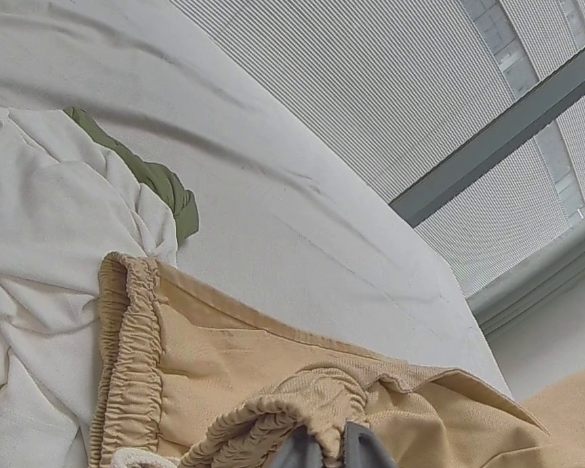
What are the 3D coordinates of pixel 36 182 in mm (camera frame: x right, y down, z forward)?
(-170, -35, 205)

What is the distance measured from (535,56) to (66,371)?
1.655 metres

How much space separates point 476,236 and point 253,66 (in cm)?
124.2

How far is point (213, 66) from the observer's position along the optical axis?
77.1cm

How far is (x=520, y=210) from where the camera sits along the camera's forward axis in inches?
57.56

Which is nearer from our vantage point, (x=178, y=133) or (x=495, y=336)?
(x=178, y=133)

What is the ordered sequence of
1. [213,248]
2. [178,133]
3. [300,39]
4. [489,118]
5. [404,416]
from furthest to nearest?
[489,118] > [300,39] > [178,133] > [213,248] > [404,416]

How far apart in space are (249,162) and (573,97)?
1378mm

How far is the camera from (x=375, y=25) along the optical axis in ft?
3.468

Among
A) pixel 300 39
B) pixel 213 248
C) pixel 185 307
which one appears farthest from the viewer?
pixel 300 39

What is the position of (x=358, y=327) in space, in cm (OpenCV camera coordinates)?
(9.8, 14.0, 50.8)

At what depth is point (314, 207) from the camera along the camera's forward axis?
0.677 m

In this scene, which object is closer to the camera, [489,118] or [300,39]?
[300,39]

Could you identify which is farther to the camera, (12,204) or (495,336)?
(495,336)

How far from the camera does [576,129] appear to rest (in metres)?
1.212

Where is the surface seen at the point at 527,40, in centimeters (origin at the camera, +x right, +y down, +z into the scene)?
(90.0, -76.8, 108.9)

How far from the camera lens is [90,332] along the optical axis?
18.3 cm

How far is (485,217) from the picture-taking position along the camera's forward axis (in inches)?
58.21

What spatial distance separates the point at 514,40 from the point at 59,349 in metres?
1.566

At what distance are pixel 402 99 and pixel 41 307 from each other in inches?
51.68

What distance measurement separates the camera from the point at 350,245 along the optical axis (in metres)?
0.702

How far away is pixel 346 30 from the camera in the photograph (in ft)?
3.493

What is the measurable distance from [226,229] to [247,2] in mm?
917
